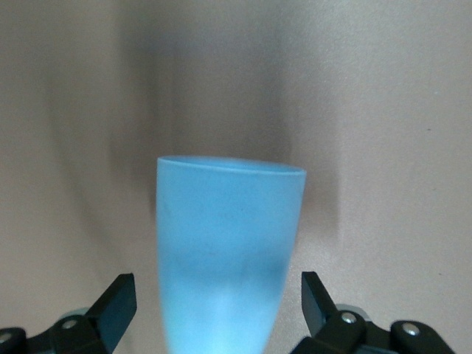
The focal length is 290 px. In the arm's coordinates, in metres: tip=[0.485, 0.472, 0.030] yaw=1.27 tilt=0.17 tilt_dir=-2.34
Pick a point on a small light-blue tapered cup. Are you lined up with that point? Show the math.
Small light-blue tapered cup: at (228, 254)
Spot straight below the gripper: (219, 282)
Offset right in the image ≈ 0.012 m
Offset up in the image ≈ 0.027 m
Image right, in the arm's axes = (cos(yaw), sin(yaw)) = (cos(1.27), sin(1.27)) = (0.296, 0.955)
Image up, in the arm's axes = (-sin(yaw), cos(yaw)) = (-0.955, 0.296)
Move = offset right × image right + offset up × image up = 0.012 × (0.296, 0.955) + 0.027 × (-0.955, 0.296) = (-0.022, 0.019) m
Target = tip + move = (0.485, 0.472) + (-0.022, 0.019) = (0.463, 0.491) m
Distance to move = √((-0.022)² + 0.019²) = 0.029 m
Lined up (within 0.02 m)? 0.029 ≥ 0.02, so no
